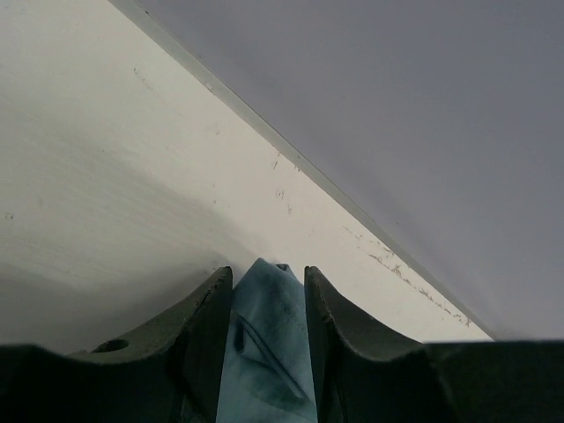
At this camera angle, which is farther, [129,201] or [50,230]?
[129,201]

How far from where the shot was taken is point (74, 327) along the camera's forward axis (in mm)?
117

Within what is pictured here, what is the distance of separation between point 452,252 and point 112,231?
1.063ft

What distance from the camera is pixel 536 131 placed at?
19.2 cm

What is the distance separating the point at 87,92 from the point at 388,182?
0.204 m

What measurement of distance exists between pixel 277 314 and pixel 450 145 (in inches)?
5.92

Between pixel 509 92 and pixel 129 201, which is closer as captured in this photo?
pixel 129 201

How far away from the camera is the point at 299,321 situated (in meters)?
0.166

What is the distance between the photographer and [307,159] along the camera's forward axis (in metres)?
0.240

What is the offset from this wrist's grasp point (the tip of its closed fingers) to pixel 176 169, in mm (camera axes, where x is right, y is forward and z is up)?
(-43, 9, 45)

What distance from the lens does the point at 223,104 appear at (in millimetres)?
186

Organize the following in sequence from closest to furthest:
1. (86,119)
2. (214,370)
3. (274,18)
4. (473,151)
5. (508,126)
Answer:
(214,370) < (86,119) < (274,18) < (508,126) < (473,151)

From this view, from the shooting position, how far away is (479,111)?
0.187m

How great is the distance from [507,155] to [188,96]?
19.3cm

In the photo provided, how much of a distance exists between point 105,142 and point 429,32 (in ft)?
0.484

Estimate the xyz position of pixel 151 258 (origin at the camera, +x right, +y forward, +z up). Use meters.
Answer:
(-0.057, 0.142, -0.018)

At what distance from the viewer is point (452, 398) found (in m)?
0.031

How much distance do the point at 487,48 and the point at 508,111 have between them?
0.045 m

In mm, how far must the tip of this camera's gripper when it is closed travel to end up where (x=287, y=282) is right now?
22

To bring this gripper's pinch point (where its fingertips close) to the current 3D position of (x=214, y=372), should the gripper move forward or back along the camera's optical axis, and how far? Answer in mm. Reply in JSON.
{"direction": "back", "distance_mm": 41}

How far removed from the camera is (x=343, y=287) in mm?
247

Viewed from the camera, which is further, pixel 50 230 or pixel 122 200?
pixel 122 200

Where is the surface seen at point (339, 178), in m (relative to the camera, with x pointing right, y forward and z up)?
(0.040, 0.268, 0.028)

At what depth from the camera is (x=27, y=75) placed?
0.118 m

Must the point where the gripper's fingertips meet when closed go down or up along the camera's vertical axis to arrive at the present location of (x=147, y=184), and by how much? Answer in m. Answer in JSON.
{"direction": "up", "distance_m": 0.037}

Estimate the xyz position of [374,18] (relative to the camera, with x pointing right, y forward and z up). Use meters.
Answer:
(0.039, 0.153, 0.088)

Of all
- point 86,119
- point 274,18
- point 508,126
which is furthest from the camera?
point 508,126
